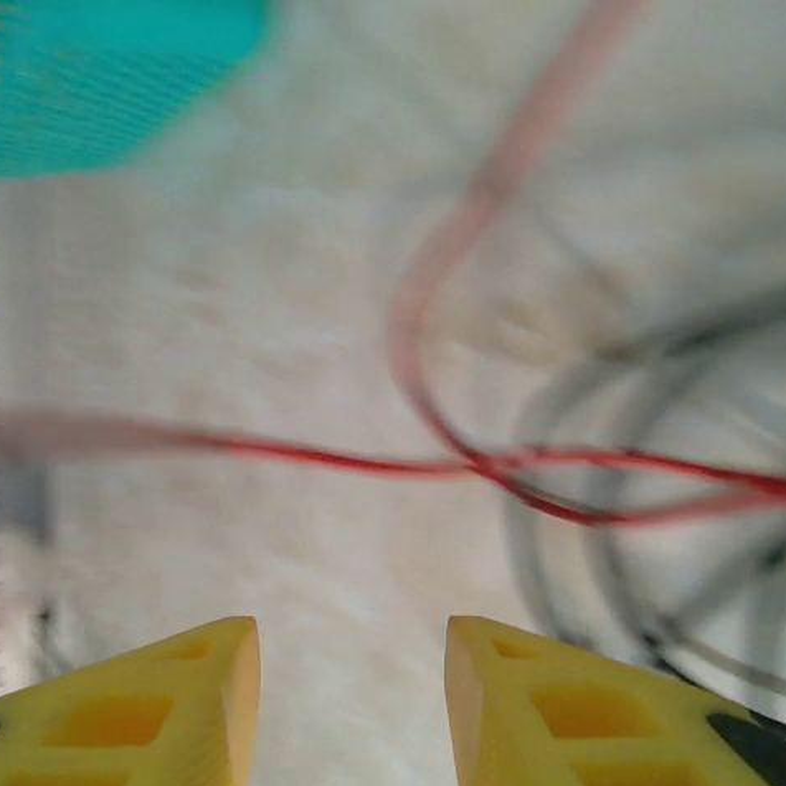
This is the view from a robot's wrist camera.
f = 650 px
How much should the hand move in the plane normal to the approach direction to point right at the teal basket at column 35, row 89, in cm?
Translate 11.2 centimetres to the left and 7.3 centimetres up.
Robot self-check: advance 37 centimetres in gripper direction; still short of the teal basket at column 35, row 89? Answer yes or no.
no
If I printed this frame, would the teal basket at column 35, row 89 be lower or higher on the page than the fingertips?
In the frame, the teal basket at column 35, row 89 appears higher than the fingertips.
